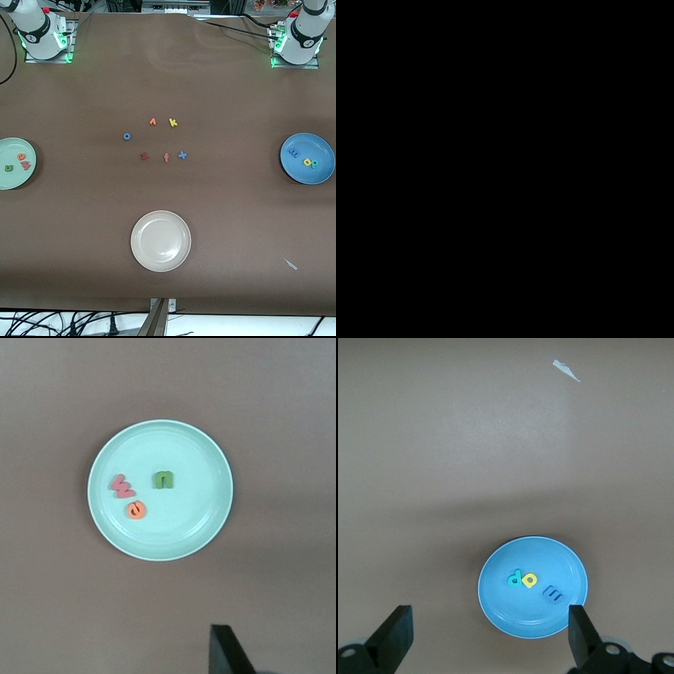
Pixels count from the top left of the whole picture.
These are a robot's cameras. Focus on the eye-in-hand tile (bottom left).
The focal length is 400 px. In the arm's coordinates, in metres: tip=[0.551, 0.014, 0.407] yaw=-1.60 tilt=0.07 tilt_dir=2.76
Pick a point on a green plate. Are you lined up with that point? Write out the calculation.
Green plate: at (196, 517)
Spot straight below the gripper: (118, 477)
Gap right in the picture: about 0.110 m
Gap up in the picture: about -0.059 m
Picture right, in the arm's axes = (cos(yaw), sin(yaw)) = (cos(-1.60), sin(-1.60)) = (-0.029, -1.000)
Picture up, in the arm's axes = (-sin(yaw), cos(yaw)) = (1.000, -0.029)
Move = gap right * picture right + gap up * picture up = 0.110 * (-0.029, -1.000) + (-0.059) * (1.000, -0.029) = (-0.062, -0.108) m
Target = tip + move = (0.551, 0.014) + (-0.062, -0.108) = (0.489, -0.094) m
Distance to move = sqrt((-0.062)^2 + (-0.108)^2) = 0.125 m
Lined up (within 0.02 m)? 0.125 >= 0.02, so no
